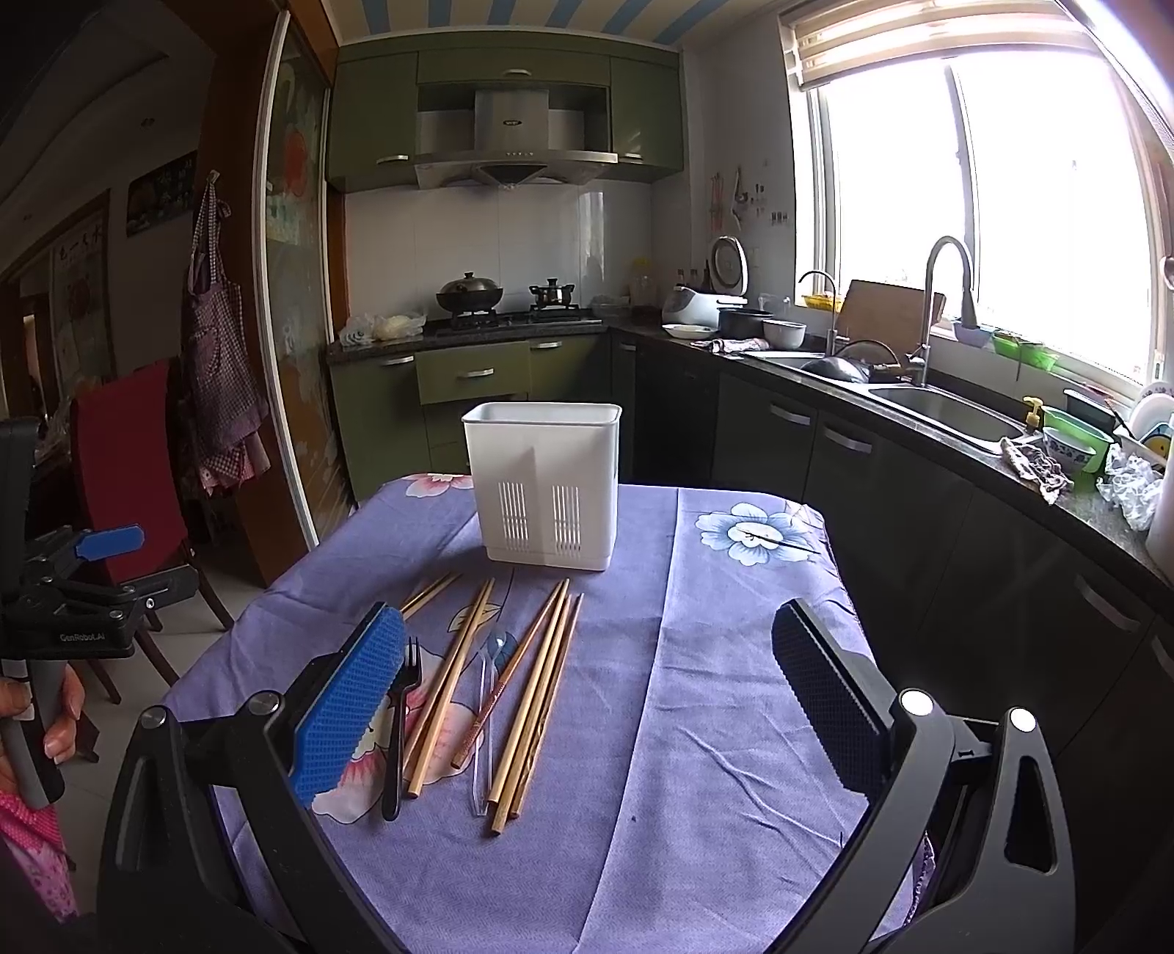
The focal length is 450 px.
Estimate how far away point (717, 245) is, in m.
1.672
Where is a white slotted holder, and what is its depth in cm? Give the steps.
Position in the image: (543, 484)
Edges: (535, 565), (542, 402)
Span in the image = √((542 − 535)² + (565 − 402)²) = 163 px
Actual span ≈ 16.7 cm
Depth = focal length × actual span ÷ span in the image = 450 × 16.7 ÷ 163 = 46.1 cm
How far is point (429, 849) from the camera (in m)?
0.193
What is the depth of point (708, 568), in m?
0.454
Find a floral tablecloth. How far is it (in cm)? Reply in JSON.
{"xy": [697, 734], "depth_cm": 27.4}
